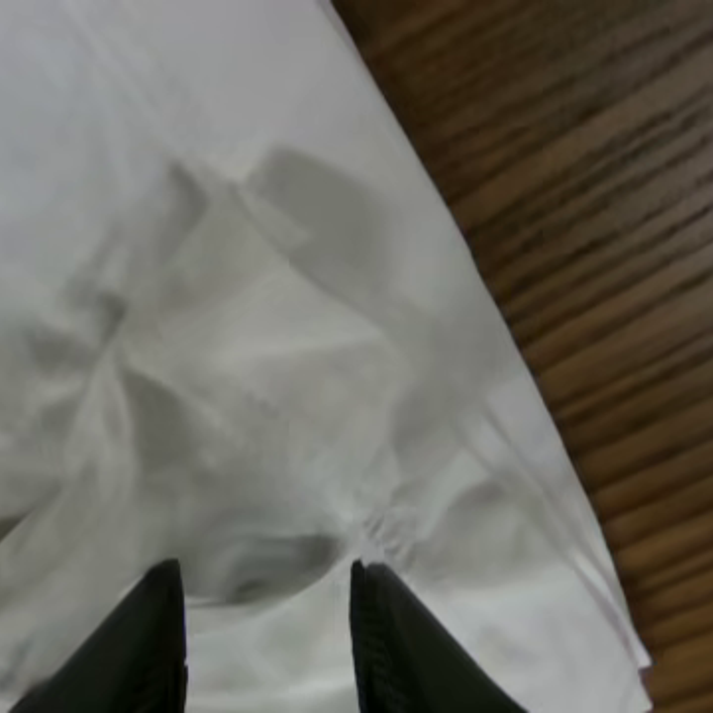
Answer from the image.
The white cloth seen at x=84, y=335 sits 10cm from the camera.
In the wrist camera view, aligning the jaws with the white cloth takes a move of 3cm to the left and 3cm up.
